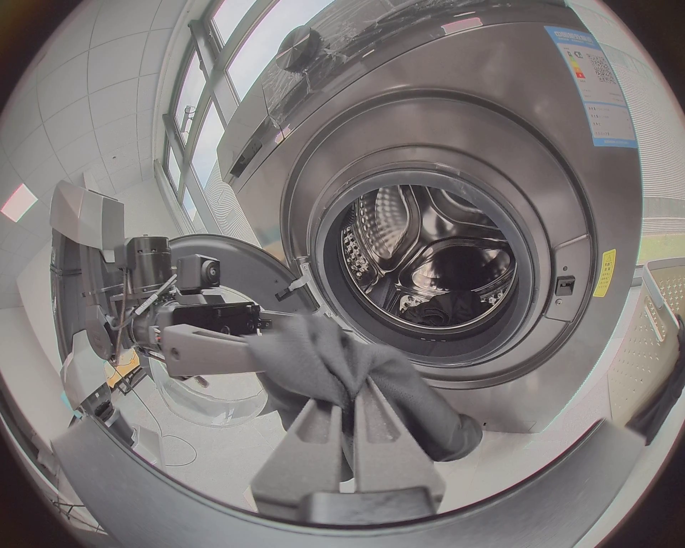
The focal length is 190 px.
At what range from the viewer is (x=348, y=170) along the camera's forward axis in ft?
0.663

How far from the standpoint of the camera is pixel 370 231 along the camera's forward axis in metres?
0.571

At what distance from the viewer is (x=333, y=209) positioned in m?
0.240

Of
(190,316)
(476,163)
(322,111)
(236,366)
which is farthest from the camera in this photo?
(322,111)

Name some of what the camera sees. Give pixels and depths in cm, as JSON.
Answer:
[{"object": "drum", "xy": [399, 221], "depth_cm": 50.1}]

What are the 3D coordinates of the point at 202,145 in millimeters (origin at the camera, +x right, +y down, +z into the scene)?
(-1521, -1395, 1456)

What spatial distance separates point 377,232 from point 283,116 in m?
0.425

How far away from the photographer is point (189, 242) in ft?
0.875

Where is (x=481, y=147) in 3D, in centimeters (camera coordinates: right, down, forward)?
(12.0, -11.0, 11.8)

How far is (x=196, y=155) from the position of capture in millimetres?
1639

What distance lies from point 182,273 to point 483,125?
0.294m

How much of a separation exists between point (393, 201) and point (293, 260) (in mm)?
317

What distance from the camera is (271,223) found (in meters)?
0.328

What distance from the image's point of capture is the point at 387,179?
0.589 feet

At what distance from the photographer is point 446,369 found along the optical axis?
11.20 inches

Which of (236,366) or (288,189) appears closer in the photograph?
(236,366)

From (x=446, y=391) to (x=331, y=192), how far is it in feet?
1.399
